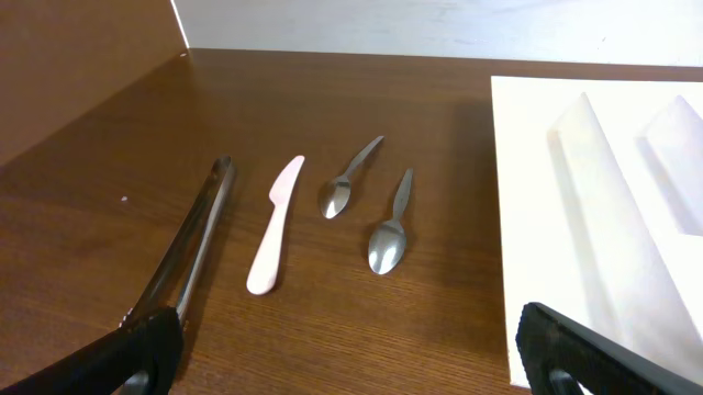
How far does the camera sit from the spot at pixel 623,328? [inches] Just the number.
8.7
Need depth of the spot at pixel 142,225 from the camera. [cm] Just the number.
32.9
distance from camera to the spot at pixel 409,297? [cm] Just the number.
25.4
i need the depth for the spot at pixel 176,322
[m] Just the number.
0.094
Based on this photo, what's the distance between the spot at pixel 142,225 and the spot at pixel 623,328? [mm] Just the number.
386
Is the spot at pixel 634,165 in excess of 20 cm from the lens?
Yes
